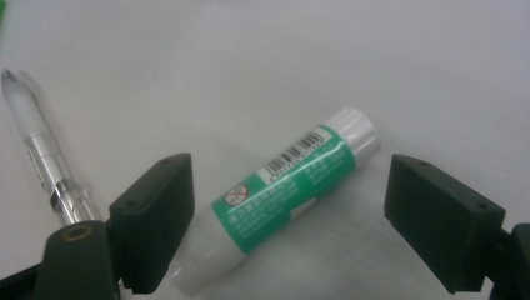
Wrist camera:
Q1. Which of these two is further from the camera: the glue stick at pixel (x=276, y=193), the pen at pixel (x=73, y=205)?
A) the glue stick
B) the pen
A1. B

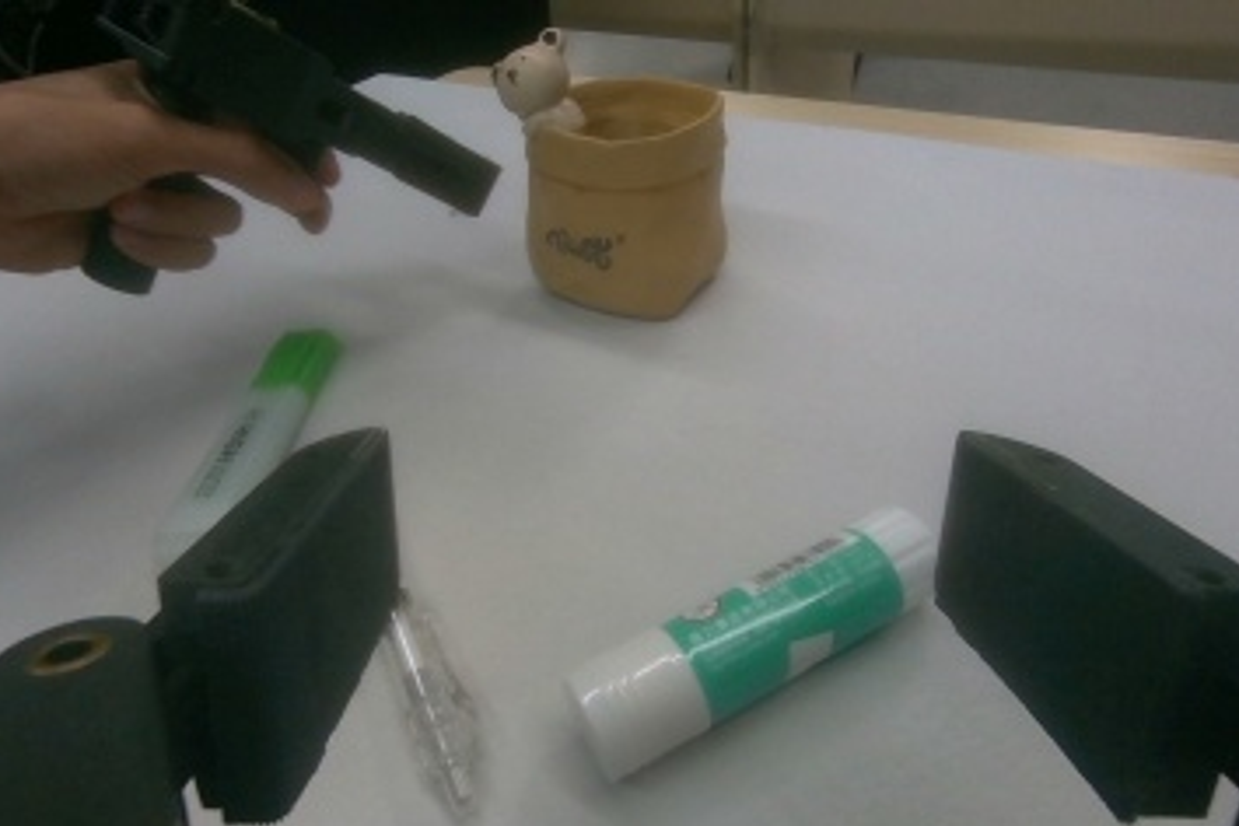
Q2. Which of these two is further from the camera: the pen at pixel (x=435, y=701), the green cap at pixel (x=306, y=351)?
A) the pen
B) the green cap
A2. B

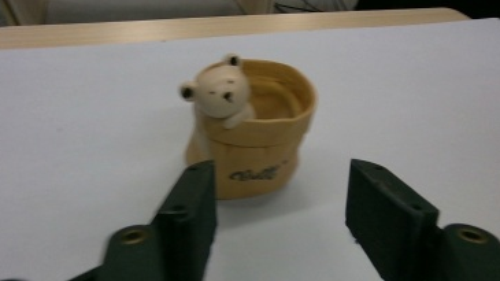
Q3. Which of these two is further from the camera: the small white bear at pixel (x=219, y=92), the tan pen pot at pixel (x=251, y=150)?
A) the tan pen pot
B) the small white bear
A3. A

